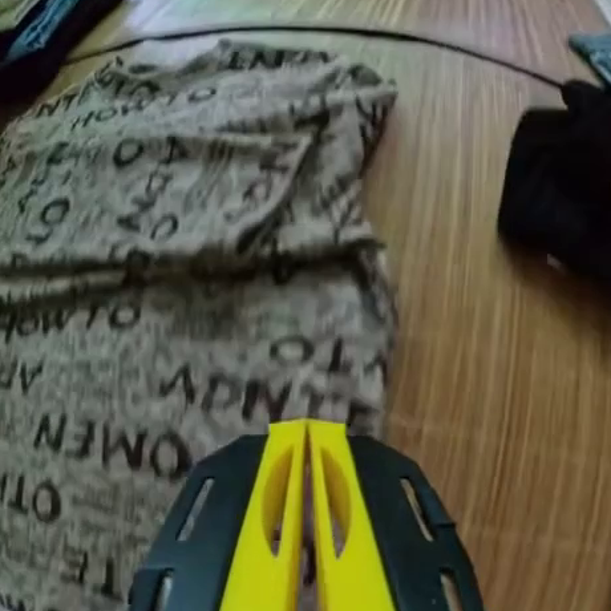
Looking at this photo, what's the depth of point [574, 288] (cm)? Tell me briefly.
The estimated depth of point [574, 288] from the camera is 33.5cm.
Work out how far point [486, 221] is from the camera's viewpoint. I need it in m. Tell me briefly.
Point [486, 221] appears at a camera distance of 0.371m.
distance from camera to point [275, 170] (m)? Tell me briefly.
The distance from the camera to point [275, 170] is 0.380m.
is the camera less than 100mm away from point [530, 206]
no
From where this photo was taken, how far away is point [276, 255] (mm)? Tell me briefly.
Seen from the camera, point [276, 255] lies at a depth of 343mm.
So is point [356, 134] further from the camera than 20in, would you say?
no
